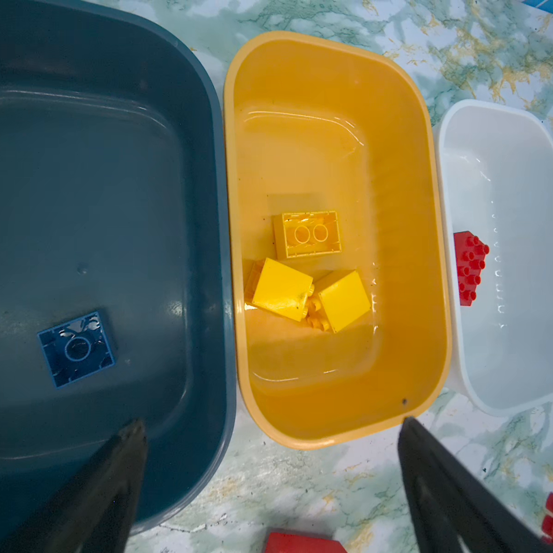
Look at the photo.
Input: What lateral correction lines the TCP up with the yellow tub at <329, 131>?
Output: Around 2.3 inches to the right.
Input: The white tub at <516, 331> sits on which side of the fingers, left or right?
Output: Should be right.
Input: Given the gripper's current pointing direction, how far ahead of the fingertips is the yellow tub at <329, 131>?
Output: The yellow tub at <329, 131> is 9.2 inches ahead.
Input: What movement along the gripper's own three axes takes its tips to the dark teal tub at <19, 175>?
Output: Approximately 6.0 inches to the left, 1.7 inches up and 5.2 inches forward.
Input: If I want the jaws centered on the yellow tub at <329, 131> vertically in the wrist view, how far up or down do I go?
Output: The yellow tub at <329, 131> is 2.3 inches up.
